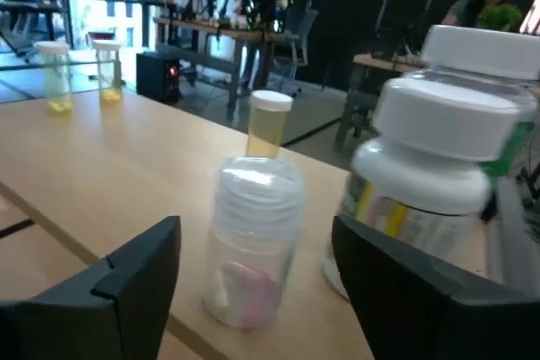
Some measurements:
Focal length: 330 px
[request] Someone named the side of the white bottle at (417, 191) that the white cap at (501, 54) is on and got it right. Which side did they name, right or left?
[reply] right
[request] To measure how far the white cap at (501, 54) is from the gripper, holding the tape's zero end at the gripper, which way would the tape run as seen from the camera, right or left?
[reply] right
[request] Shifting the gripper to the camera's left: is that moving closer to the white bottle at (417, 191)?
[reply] no
